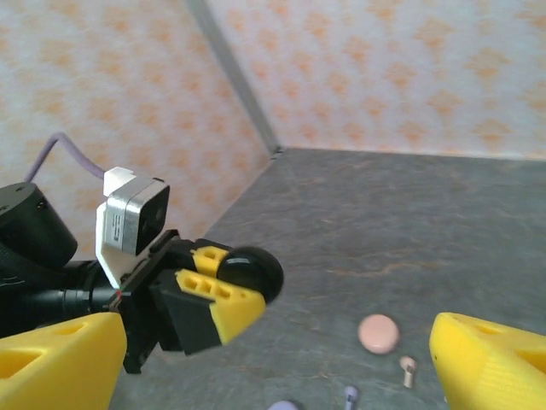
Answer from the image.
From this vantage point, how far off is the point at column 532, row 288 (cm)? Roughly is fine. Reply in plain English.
Measured from the camera, the point at column 532, row 288 is 40 cm away.

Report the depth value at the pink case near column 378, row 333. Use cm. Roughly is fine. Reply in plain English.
The pink case near column 378, row 333 lies at roughly 42 cm from the camera.

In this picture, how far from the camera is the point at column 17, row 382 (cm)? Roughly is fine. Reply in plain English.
The camera is separated from the point at column 17, row 382 by 6 cm.

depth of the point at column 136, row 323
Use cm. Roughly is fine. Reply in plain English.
Measured from the camera, the point at column 136, row 323 is 22 cm away.

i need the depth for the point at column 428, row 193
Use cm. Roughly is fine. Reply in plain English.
In this image, the depth of the point at column 428, row 193 is roughly 59 cm.

